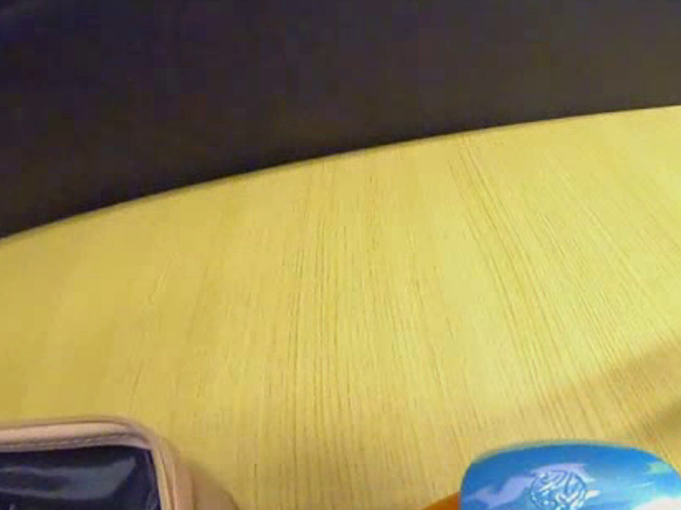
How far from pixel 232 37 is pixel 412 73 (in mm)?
157

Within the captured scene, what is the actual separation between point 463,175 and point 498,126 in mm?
89

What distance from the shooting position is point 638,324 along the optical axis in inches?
10.05

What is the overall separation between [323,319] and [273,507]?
0.135 m

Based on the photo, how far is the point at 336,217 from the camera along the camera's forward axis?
41.2 cm

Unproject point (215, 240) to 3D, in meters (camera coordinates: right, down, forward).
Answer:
(-0.105, -0.013, 0.431)

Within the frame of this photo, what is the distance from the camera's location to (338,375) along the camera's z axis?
28.9 cm

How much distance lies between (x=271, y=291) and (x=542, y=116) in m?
0.304

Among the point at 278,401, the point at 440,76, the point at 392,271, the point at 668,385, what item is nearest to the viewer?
the point at 668,385

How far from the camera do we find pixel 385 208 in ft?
1.331

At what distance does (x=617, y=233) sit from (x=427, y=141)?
0.218m

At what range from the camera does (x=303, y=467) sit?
247 mm

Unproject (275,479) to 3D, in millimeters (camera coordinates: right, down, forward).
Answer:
(-43, 123, 245)

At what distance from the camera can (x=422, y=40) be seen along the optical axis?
0.395 metres

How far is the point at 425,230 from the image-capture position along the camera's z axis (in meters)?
0.374

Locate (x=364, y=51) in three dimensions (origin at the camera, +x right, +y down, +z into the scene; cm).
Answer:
(0.7, -18.3, 40.3)

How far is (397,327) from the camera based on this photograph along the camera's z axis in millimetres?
306

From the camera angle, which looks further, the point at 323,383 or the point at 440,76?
the point at 440,76

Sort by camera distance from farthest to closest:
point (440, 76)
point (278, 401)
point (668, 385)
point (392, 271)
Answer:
point (440, 76)
point (392, 271)
point (278, 401)
point (668, 385)

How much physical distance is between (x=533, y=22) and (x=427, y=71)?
100mm

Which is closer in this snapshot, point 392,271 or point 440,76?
point 392,271

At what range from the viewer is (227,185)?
49.7cm

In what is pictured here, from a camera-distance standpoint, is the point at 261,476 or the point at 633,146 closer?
the point at 261,476
